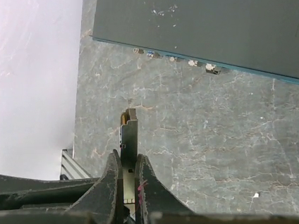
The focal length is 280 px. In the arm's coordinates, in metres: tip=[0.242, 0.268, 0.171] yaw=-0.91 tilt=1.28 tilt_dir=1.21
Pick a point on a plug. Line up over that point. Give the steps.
Plug: pixel (129, 128)
Going straight down, the gripper lands at: (296, 155)
Error right in the picture ≈ 0.017 m (as if seen from straight overhead; perspective puts the point's pixel left of the landing spot)
Error up in the picture ≈ 0.016 m
Picture right, in the arm's axes = (cos(yaw), sin(yaw)) = (cos(-0.91), sin(-0.91)) = (0.614, -0.790)
Picture up, in the arm's axes = (-sin(yaw), cos(yaw)) = (0.790, 0.614)
Move = error right × picture right + error up × picture up = 0.017 × (0.614, -0.790) + 0.016 × (0.790, 0.614) = (0.023, -0.004) m
Goal = tip + move = (0.242, 0.268) + (0.023, -0.004) = (0.265, 0.264) m
Length of the move = √(0.023² + (-0.004)²) = 0.023 m
Lined up already (within 0.02 m)? 0.023 ≥ 0.02, so no
